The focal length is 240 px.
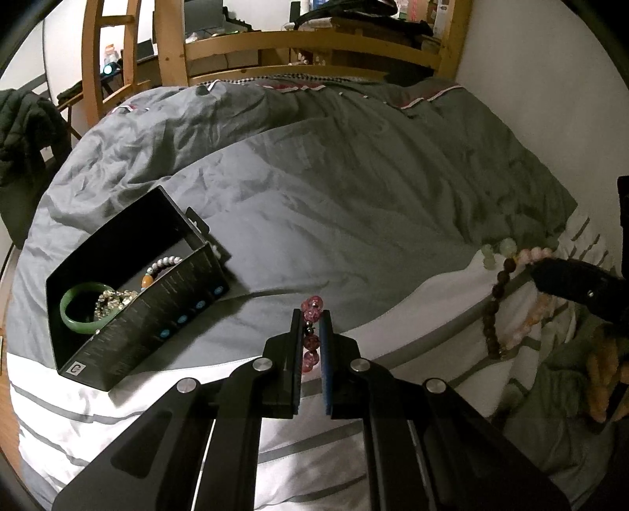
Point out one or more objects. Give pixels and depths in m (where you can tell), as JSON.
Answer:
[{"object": "wall", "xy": [531, 98]}, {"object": "green bangle", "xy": [81, 311]}, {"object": "grey duvet", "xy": [334, 177], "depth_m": 0.302}, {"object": "open black box", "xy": [130, 326], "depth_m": 0.139}, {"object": "white striped sheet", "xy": [98, 409]}, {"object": "pink bead bracelet", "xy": [311, 332]}]

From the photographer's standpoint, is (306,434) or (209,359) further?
(209,359)

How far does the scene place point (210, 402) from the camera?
64 millimetres

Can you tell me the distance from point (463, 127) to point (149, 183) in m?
0.655

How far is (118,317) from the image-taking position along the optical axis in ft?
0.414

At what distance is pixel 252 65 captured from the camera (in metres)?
1.314

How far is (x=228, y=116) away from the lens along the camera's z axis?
297 millimetres

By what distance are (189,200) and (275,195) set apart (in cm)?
10.8

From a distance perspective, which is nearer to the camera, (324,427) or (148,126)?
(324,427)

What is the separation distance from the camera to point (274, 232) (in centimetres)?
24.8

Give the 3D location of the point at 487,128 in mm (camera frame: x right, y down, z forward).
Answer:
(444, -338, 425)

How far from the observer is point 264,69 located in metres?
0.635

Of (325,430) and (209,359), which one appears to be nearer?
(325,430)

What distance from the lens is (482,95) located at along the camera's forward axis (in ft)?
2.074

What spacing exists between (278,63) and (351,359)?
201.1 cm

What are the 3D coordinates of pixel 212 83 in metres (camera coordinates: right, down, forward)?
(-0.168, -0.301, 0.303)

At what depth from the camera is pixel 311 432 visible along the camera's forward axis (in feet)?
0.490

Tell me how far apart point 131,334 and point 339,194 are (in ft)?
0.864
